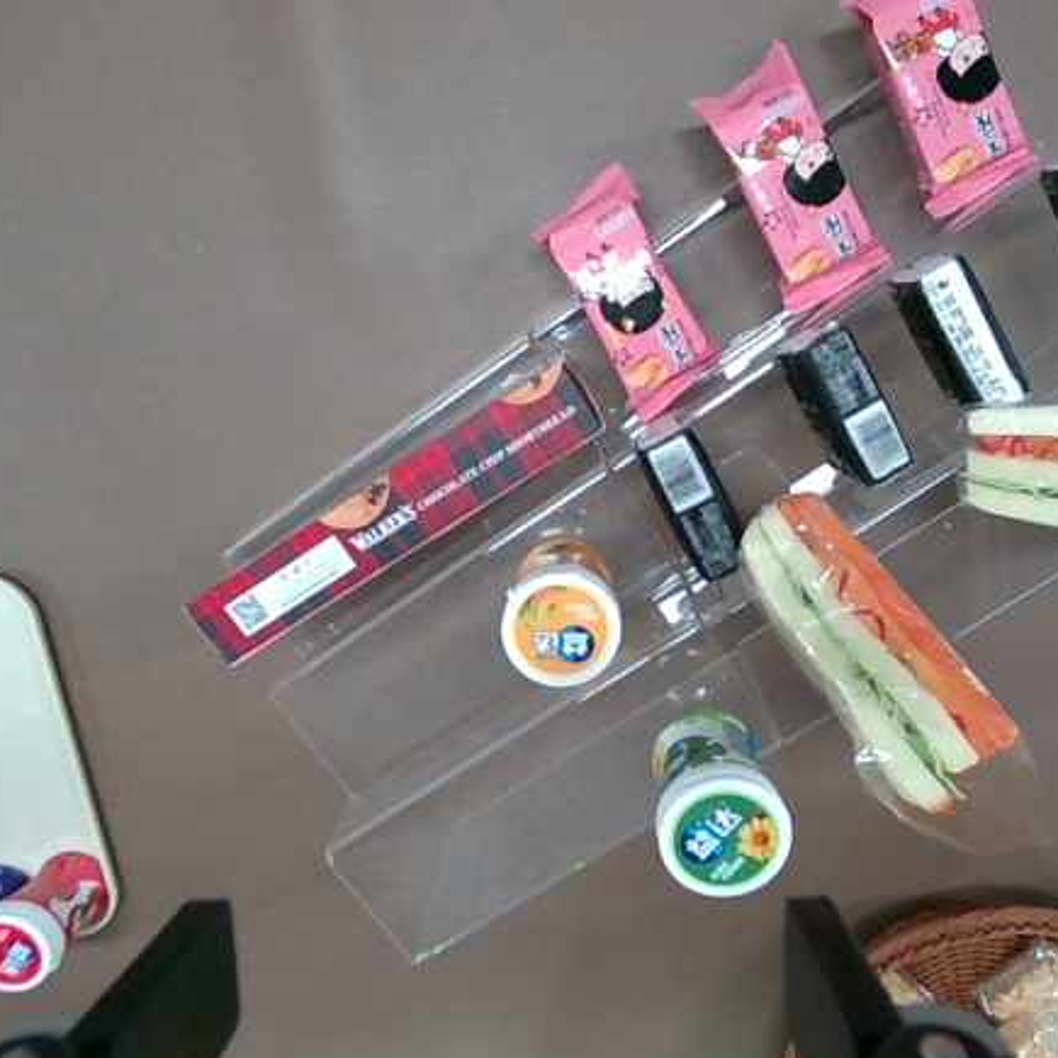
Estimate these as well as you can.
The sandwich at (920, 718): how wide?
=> 50 millimetres.
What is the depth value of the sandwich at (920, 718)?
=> 366 millimetres.
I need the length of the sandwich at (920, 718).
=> 138 millimetres.
